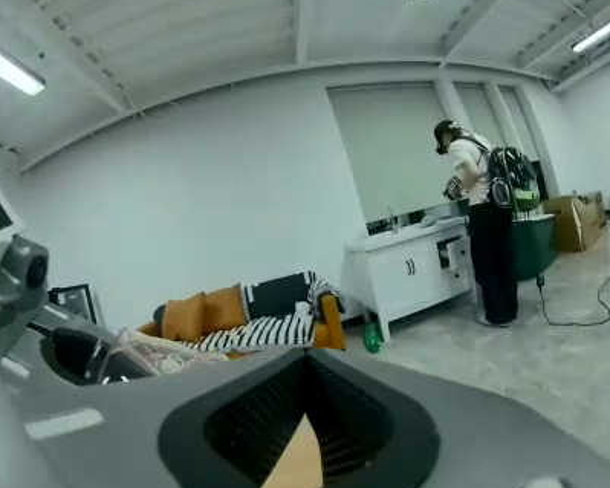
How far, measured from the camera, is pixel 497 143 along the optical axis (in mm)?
2308

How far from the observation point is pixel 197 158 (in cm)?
199.3

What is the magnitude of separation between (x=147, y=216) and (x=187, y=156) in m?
0.694

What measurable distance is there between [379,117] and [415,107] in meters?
0.505

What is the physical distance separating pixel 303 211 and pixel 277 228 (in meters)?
0.279

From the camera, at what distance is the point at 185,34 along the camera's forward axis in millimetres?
1363

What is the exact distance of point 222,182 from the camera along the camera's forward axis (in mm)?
2005

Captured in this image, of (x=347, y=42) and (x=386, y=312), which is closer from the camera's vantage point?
(x=386, y=312)

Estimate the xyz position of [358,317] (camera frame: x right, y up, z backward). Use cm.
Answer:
(50.8, -70.3, -211.6)

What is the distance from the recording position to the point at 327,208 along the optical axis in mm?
2072

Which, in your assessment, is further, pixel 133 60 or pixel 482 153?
pixel 133 60

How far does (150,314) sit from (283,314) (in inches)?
52.70

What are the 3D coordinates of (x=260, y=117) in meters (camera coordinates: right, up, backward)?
(-0.436, 1.237, -2.040)

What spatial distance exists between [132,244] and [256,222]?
127.1 centimetres

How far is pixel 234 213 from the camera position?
79.03 inches

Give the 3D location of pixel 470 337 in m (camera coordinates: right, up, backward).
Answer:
(1.082, -0.626, -1.272)

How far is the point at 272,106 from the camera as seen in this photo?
80.71 inches

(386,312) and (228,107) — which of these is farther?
(228,107)

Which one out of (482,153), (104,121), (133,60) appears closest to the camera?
(482,153)

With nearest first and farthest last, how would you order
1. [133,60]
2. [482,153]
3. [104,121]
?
[482,153] < [133,60] < [104,121]

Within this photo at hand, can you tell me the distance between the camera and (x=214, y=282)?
1988 mm

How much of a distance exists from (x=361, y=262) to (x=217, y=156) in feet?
5.281

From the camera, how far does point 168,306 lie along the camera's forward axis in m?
1.729
